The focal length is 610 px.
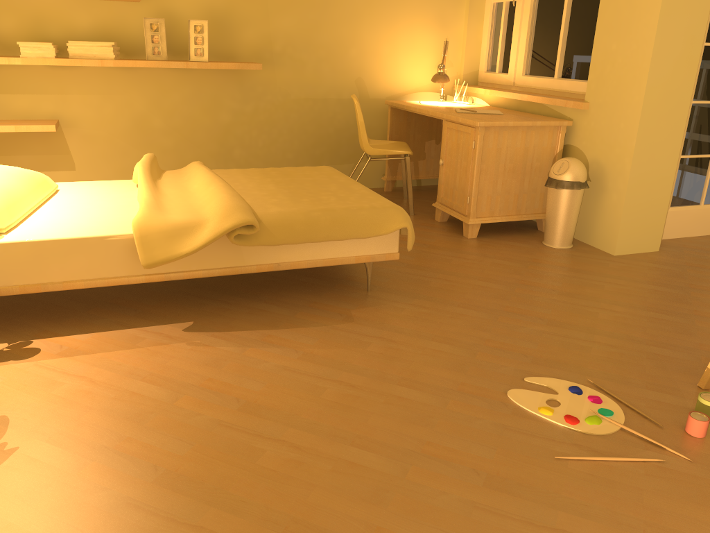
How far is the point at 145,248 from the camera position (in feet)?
7.88

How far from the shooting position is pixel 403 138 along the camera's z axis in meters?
4.90

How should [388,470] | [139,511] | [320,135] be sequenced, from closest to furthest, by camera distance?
[139,511], [388,470], [320,135]

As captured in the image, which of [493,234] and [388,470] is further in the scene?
[493,234]

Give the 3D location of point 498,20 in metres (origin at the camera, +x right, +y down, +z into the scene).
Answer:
(1.11, -1.91, 4.77)

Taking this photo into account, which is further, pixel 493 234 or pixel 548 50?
pixel 548 50

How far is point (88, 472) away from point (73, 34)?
3336 mm

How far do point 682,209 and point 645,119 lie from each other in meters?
0.89

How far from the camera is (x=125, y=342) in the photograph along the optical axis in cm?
238

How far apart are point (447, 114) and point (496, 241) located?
87cm

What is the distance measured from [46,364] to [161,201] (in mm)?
858

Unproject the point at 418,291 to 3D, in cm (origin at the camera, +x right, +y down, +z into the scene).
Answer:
(31, 12, 298)

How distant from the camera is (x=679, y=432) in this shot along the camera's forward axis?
194cm

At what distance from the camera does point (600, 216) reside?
146 inches

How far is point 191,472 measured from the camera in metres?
1.68

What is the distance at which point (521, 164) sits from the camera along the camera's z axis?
3839 mm

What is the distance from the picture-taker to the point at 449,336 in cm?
253

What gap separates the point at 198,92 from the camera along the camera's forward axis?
441 cm

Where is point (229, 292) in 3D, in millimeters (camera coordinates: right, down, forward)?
(-589, 122, 2893)

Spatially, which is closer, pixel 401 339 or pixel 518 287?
pixel 401 339

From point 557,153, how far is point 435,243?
0.99 m

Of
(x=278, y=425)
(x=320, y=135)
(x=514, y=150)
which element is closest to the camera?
(x=278, y=425)

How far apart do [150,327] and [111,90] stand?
2.38 metres
